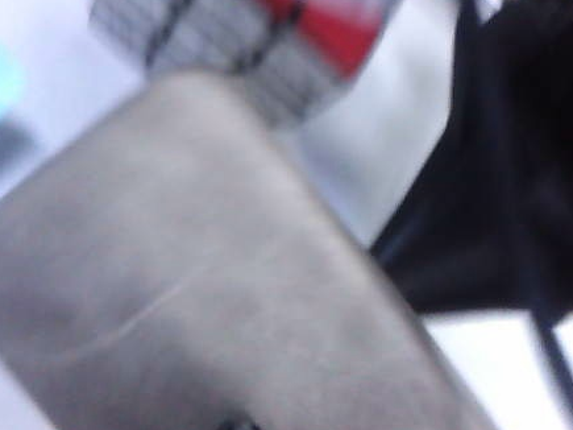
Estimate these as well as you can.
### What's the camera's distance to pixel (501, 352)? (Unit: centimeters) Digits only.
20.4

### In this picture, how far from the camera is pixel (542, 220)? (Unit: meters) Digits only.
0.114

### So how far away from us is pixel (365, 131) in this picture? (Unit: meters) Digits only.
0.194

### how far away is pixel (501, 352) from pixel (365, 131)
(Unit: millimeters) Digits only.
88

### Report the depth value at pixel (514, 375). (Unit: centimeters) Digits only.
20.5

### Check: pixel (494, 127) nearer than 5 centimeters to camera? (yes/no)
no

